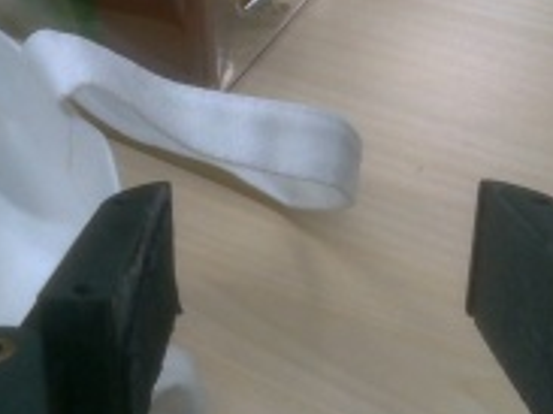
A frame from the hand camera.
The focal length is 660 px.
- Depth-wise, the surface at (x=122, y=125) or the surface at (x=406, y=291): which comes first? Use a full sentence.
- Between the surface at (x=122, y=125) and the surface at (x=406, y=291), the one that comes first in depth is the surface at (x=122, y=125).
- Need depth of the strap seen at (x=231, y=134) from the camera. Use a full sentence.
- Along the camera's viewing axis, the strap seen at (x=231, y=134) is 18.9 cm out.
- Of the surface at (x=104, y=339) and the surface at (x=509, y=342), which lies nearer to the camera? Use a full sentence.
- Between the surface at (x=104, y=339) and the surface at (x=509, y=342), the one closer to the camera is the surface at (x=104, y=339).
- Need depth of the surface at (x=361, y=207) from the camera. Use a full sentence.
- Seen from the camera, the surface at (x=361, y=207) lies at a depth of 27.8 cm.
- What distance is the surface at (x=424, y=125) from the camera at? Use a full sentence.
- From where the picture was taken, the surface at (x=424, y=125) is about 31.1 cm away.
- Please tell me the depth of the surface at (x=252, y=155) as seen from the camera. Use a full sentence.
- The surface at (x=252, y=155) has a depth from the camera of 19.1 cm.
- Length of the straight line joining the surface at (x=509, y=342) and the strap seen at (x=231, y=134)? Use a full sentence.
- The distance of the surface at (x=509, y=342) from the strap seen at (x=231, y=134) is about 11.4 cm.
